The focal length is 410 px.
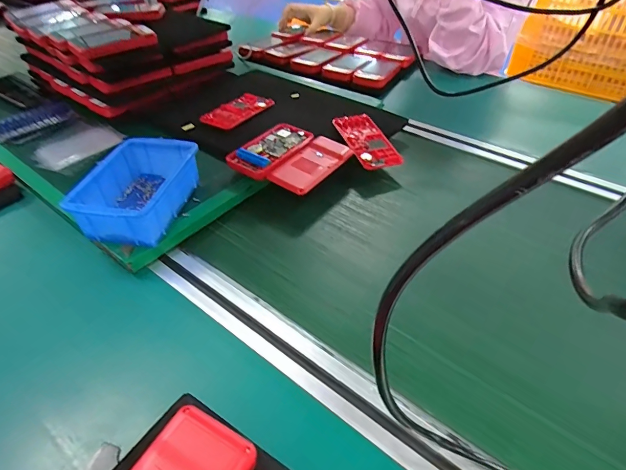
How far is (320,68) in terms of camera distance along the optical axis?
0.824 m

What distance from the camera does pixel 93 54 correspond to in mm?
627

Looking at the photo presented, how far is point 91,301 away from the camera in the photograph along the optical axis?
0.693 metres

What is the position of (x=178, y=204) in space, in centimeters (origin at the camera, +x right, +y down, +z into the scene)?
(-16.0, -3.7, 48.7)

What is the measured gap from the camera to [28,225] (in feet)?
1.858

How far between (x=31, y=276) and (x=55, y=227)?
86 mm

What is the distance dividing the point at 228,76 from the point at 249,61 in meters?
0.099

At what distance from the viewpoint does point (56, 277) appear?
63.7cm

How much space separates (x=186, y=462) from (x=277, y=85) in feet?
2.045

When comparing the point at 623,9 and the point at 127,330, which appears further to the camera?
the point at 623,9

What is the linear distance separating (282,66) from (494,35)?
433 millimetres

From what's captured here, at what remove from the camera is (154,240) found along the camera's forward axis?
45.7 cm

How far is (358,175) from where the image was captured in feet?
1.825

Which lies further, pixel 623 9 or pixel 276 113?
pixel 623 9

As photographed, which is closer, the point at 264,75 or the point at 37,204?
the point at 37,204

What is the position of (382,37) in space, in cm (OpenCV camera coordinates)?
(19.4, -55.0, 113.9)

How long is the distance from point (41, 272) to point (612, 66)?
167.6 cm

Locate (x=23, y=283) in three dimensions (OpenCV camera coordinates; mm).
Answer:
(-427, 72, 604)

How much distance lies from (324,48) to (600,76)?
1.007m

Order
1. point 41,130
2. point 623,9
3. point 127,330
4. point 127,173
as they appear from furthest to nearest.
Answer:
point 623,9 → point 127,330 → point 41,130 → point 127,173

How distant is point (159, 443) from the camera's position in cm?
26.0

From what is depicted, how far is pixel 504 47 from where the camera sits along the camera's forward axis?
2.760 feet

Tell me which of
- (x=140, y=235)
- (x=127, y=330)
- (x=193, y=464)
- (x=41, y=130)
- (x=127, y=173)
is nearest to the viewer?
(x=193, y=464)
